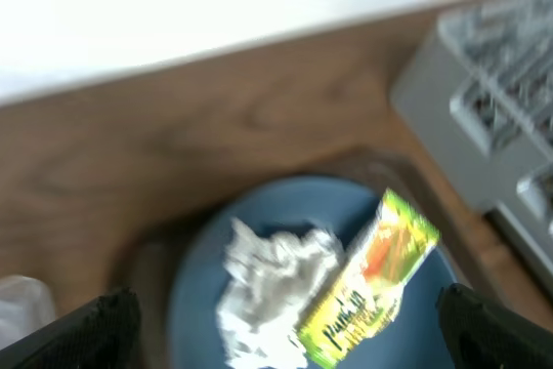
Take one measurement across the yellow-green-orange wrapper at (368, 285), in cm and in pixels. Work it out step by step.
Physical size: about 5.0 cm
Opposite edges: (342, 269), (399, 305)
Size in pixels = sqrt((399 - 342)^2 + (305 - 269)^2) = 67 px
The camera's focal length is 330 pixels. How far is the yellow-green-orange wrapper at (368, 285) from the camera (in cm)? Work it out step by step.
Depth = focal length * physical size / size in pixels = 330 * 5.0 / 67 = 24.6 cm
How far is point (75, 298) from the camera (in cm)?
25.7
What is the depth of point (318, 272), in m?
0.248
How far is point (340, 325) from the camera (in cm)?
23.9
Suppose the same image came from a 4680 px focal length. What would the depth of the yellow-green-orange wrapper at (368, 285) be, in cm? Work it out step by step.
Depth = focal length * physical size / size in pixels = 4680 * 5.0 / 67 = 349.3 cm
